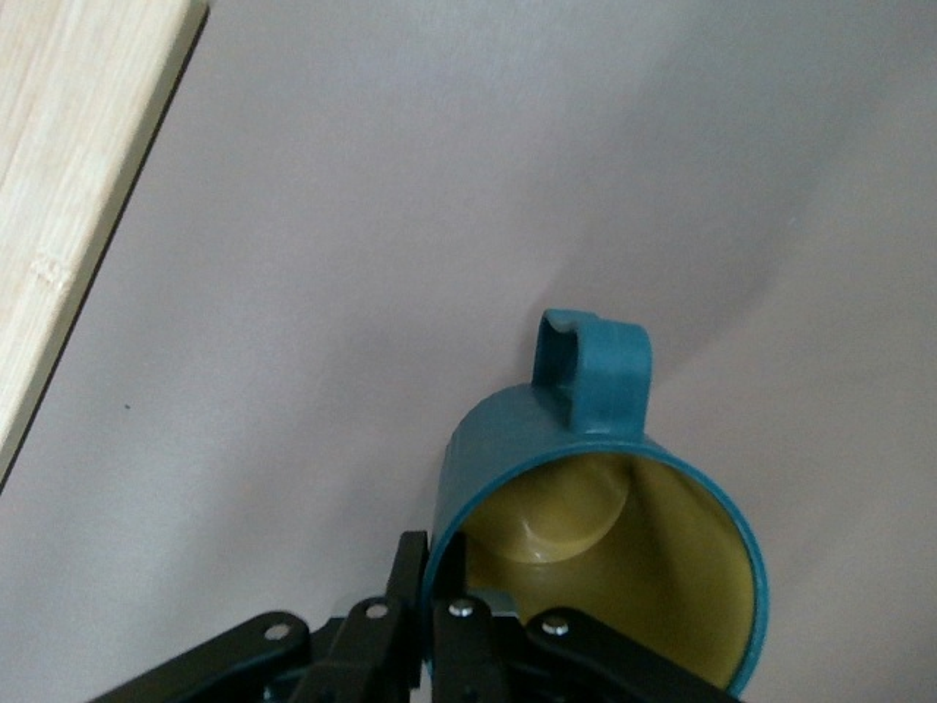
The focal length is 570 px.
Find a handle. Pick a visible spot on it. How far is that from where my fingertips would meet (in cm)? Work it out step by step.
Where the fingertips would meet: pixel (434, 560), depth ≈ 16.4 cm
Handle: pixel (593, 359), depth ≈ 12.6 cm
Forward = object depth − fingertip depth = 12.6 − 16.4 = -3.8 cm
Right of the fingertips ≈ 3.8 cm
Down from the fingertips ≈ -5.8 cm
Total distance = √(forward² + right² + down²) = √((-3.8)² + 3.8² + (-5.8)²) = 7.9 cm
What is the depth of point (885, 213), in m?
0.265
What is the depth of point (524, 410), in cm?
16.8
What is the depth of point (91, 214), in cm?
25.1
